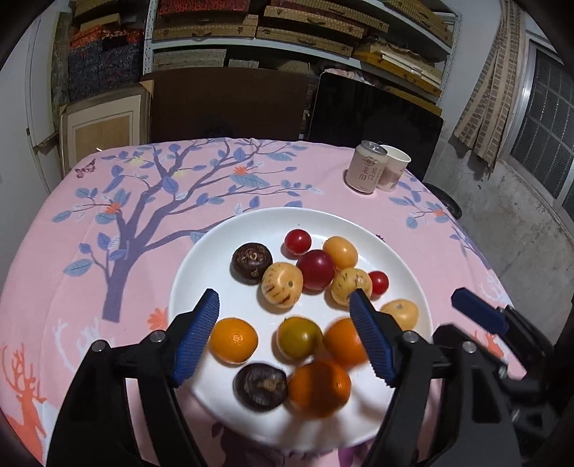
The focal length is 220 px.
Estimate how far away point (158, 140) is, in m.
0.957
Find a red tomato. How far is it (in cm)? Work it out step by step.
Location: (315, 265)
Edges: (310, 250), (323, 289)
Span in pixels = sqrt((323 - 310)^2 + (289 - 250)^2) = 41 px
Real span ≈ 4.0 cm
Distance = focal length * real span / span in pixels = 220 * 4.0 / 41 = 21.5 cm
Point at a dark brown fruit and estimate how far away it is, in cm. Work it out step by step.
Location: (252, 258)
Edges: (240, 277), (262, 244)
Span in pixels = sqrt((262 - 240)^2 + (277 - 244)^2) = 40 px
Real span ≈ 3.9 cm
Distance = focal length * real span / span in pixels = 220 * 3.9 / 40 = 21.4 cm
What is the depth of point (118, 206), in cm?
26.0
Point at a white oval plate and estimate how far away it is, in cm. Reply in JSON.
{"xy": [204, 268], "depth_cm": 19.8}
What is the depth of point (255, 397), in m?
0.121
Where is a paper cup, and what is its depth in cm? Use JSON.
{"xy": [397, 159], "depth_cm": 36.8}
